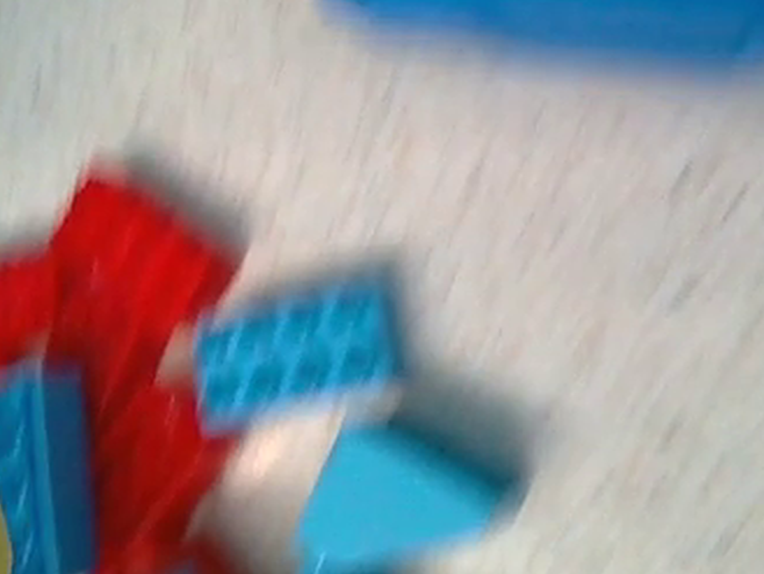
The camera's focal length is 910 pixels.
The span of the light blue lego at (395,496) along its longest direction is 49 mm.
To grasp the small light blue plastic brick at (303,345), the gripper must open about 32 mm.
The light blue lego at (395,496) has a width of 35 mm.
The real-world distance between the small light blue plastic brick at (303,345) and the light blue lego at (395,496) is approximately 56 mm.
